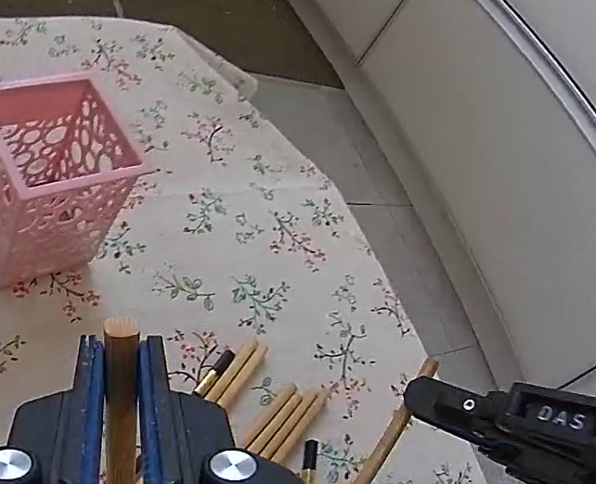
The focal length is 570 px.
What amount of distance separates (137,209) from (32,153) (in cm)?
10.3

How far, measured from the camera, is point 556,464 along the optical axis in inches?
9.18

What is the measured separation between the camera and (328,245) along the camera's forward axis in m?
0.48

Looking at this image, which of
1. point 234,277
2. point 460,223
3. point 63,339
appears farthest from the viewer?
point 460,223

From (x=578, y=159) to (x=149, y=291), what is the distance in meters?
0.70

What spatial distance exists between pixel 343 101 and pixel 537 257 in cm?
54.4

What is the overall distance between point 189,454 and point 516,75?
0.92 m

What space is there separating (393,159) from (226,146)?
70.1 cm

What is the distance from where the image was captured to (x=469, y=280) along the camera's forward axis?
991 millimetres

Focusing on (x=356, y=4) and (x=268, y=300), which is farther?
(x=356, y=4)

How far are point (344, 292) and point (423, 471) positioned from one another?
157mm

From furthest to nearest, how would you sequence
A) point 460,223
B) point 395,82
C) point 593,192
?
1. point 395,82
2. point 460,223
3. point 593,192

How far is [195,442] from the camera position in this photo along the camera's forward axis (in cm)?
8.6

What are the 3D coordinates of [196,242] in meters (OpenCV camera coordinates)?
(-0.073, 0.000, 0.406)

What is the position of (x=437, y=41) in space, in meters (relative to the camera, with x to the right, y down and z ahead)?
(0.272, -0.352, 0.983)

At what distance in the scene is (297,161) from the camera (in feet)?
1.75

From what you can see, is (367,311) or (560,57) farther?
(560,57)

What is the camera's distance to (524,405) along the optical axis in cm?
21.2

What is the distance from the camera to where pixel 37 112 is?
0.28 m

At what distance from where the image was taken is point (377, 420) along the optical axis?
40.9 centimetres

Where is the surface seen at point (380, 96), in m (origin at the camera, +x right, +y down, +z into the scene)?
(0.173, -0.282, 1.116)

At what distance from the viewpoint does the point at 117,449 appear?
114mm
